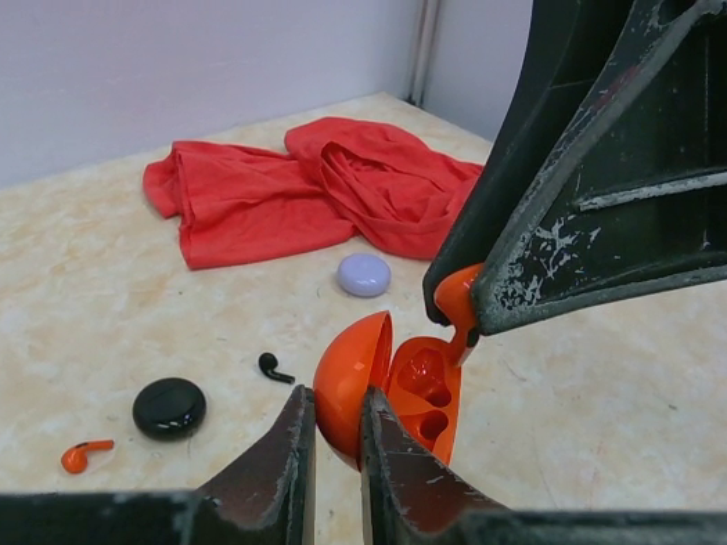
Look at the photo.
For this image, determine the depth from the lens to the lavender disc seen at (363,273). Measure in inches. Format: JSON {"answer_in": 19.3}
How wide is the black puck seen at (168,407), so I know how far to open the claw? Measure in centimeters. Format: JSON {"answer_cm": 4.7}
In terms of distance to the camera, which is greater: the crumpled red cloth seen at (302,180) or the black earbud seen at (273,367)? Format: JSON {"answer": "crumpled red cloth"}
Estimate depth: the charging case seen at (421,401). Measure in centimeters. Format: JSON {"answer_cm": 15.2}
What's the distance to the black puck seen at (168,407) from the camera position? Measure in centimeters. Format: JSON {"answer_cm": 36.4}
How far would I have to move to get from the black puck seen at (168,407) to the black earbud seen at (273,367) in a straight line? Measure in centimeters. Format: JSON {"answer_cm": 8.7}
